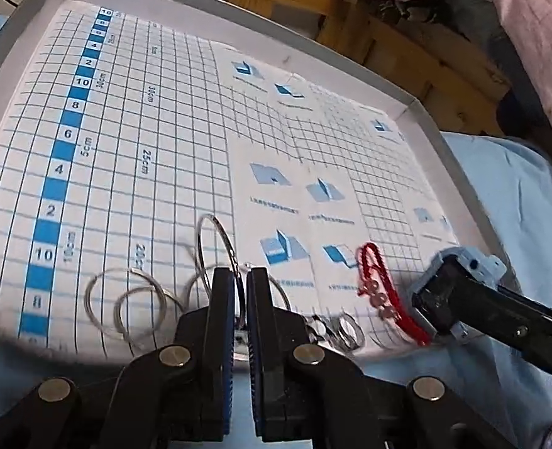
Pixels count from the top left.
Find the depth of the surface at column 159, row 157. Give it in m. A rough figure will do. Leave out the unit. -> 0.18
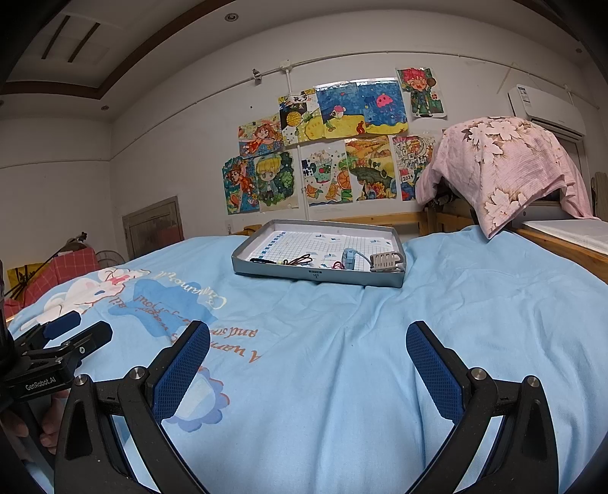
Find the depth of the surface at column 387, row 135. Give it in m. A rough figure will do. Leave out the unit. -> 1.13
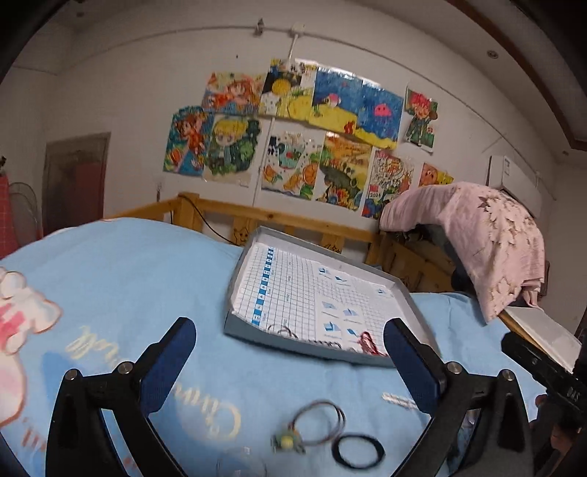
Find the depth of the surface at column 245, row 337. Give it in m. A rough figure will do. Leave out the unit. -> 0.25
